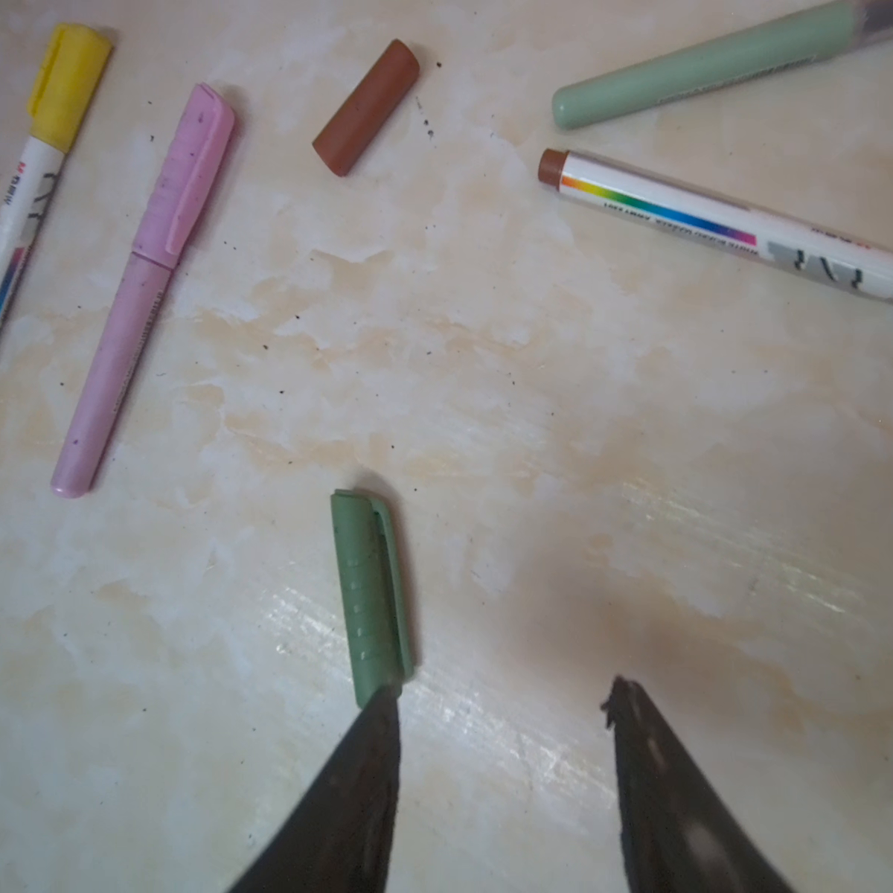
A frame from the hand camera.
fingertip distance (the dark green cap): 61 millimeters
the pink pen at <132, 309> left-right offset from the fingertips: Left by 121 millimeters
forward gap from fingertips along the approach axis to the pink pen at <132, 309>: 102 millimeters
the white pen at <749, 231> distance (gripper tips): 125 millimeters
